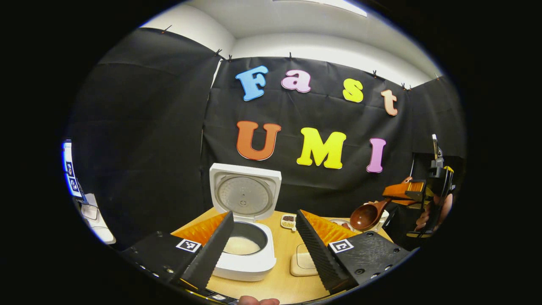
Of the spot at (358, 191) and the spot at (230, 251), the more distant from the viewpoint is the spot at (358, 191).
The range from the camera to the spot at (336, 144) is 83.4 cm.
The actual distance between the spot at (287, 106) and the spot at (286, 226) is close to 84.5 cm.
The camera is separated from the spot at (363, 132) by 79.0 cm.
